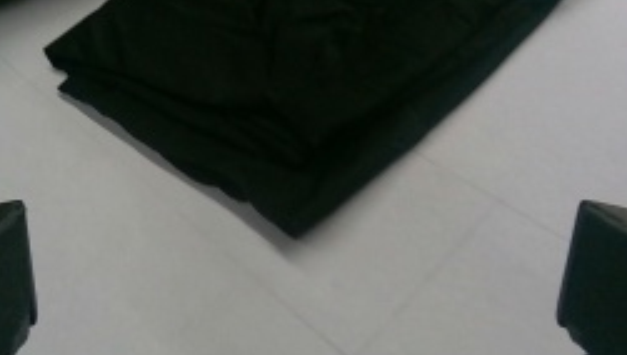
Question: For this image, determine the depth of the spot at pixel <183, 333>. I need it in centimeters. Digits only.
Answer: 19.5

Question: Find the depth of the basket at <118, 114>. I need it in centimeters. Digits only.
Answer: Not in view

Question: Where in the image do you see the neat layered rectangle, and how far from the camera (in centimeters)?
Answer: <315, 48>, 27.7 centimeters

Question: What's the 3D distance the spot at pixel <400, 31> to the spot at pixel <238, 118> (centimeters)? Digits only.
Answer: 9.1

